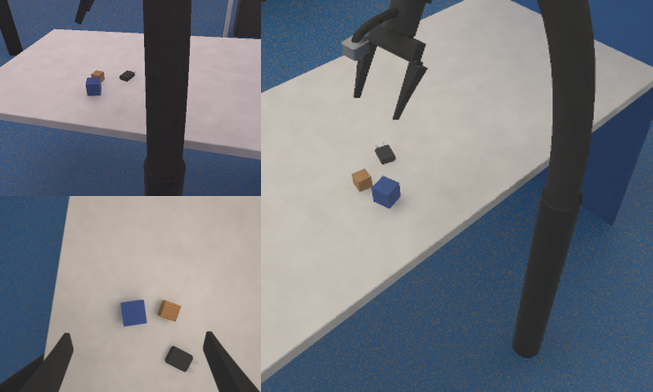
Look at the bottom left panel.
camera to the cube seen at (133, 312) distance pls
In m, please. 0.333 m
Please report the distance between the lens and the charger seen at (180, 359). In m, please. 0.359 m
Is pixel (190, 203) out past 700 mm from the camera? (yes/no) No
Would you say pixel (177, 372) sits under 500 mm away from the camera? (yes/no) Yes
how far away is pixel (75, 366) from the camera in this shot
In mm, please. 373 mm
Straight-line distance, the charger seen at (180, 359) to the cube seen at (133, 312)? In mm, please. 135 mm
